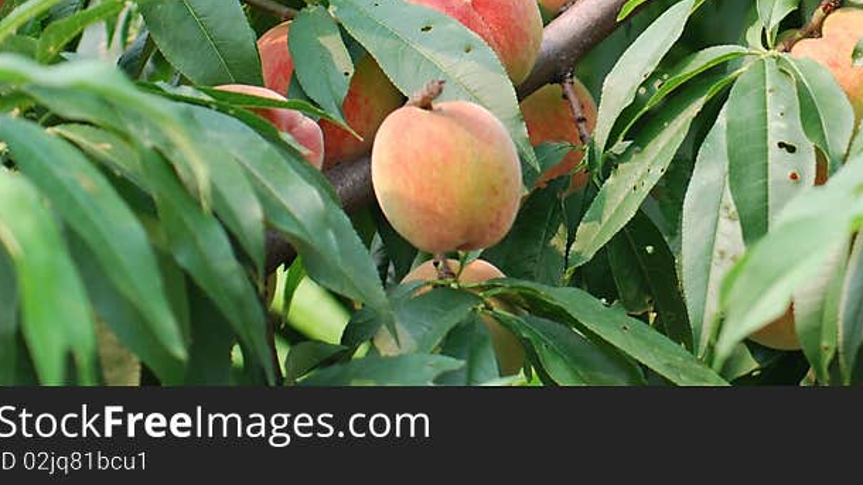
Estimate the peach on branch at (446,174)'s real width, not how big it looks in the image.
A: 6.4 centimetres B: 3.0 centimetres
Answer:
A
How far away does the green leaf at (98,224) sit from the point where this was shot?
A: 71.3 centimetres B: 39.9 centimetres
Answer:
A
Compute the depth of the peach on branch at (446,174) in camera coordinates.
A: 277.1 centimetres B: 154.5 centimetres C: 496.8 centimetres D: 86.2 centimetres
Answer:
D
